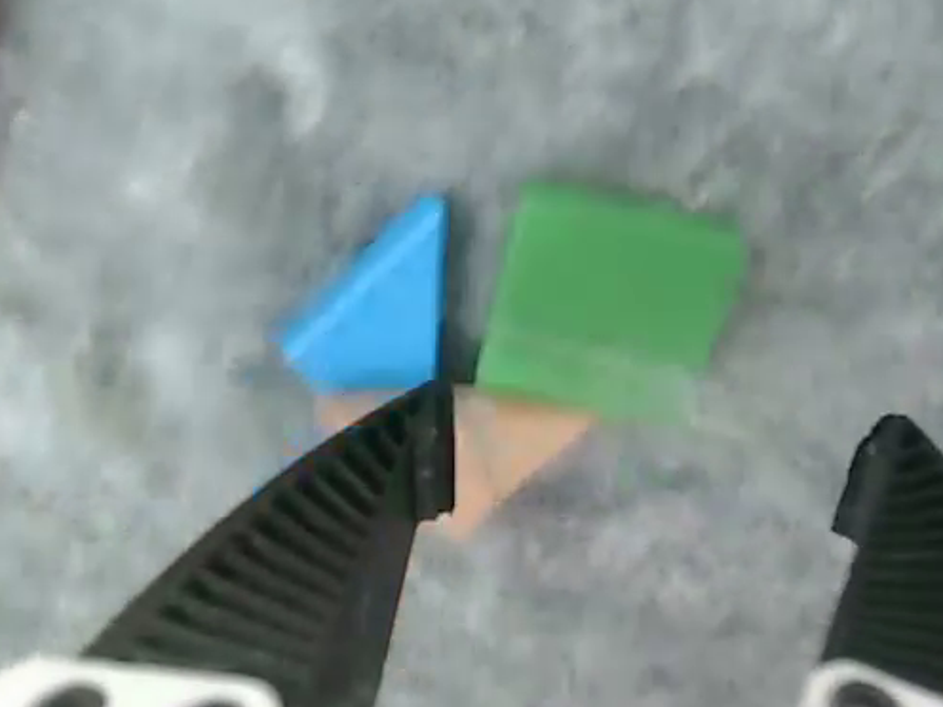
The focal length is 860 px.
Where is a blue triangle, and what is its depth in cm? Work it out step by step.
Position in the image: (375, 312)
Edges: (352, 265), (442, 355)
Apparent span = √((442 - 352)² + (355 - 265)²) = 127 px
Real span ≈ 2.1 cm
Depth = focal length × real span / apparent span = 860 × 2.1 / 127 = 14.2 cm
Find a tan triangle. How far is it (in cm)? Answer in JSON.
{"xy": [508, 453], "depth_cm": 14.3}
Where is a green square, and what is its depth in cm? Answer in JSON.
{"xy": [609, 293], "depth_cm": 13.2}
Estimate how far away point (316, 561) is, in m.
0.092
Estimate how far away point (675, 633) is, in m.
0.171
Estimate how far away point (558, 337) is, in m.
0.135
